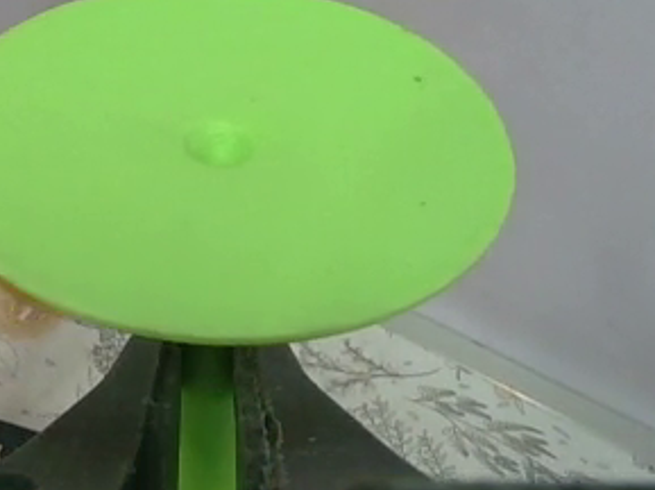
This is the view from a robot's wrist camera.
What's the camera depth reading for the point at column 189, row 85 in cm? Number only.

11.5

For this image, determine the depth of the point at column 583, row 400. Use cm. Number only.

48.0

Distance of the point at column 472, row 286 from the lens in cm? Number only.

49.3

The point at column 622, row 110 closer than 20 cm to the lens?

nope

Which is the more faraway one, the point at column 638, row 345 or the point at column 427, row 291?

point at column 638, row 345

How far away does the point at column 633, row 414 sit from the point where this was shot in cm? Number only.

48.3

